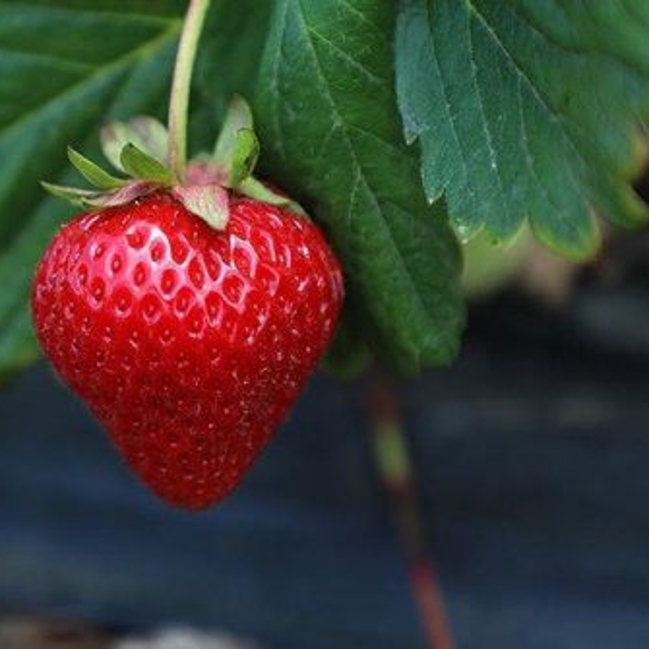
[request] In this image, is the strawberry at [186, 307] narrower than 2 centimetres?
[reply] no
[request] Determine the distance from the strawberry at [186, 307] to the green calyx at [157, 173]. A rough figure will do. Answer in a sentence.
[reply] It comes to 2 centimetres.
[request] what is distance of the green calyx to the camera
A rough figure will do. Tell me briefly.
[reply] 28 centimetres or so.
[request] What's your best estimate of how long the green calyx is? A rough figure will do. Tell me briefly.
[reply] 3 centimetres end to end.
